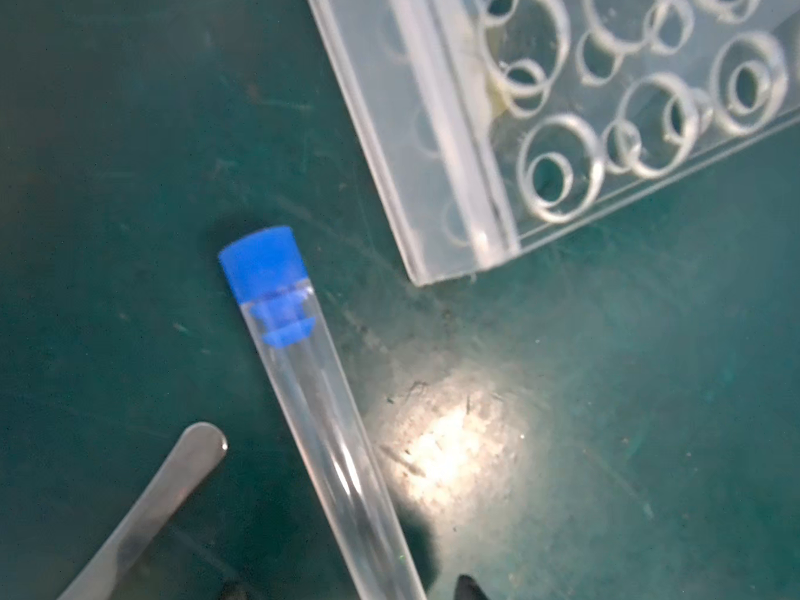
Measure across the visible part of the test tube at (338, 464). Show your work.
Actual span ≈ 1.6 cm
Endpoints: (310, 476), (373, 451)
Apparent span = √((373 − 310)² + (476 − 451)²) = 68 px
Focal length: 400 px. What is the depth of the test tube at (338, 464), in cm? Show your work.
Distance from the camera = focal length × actual span / apparent span = 400 × 1.6 / 68 = 9.4 cm
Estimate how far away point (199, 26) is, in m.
0.082
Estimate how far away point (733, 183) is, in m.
0.108
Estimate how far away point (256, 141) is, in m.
0.086
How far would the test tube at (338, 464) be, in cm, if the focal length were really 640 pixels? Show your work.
Distance from the camera = focal length × actual span / apparent span = 640 × 1.6 / 68 = 15.1 cm
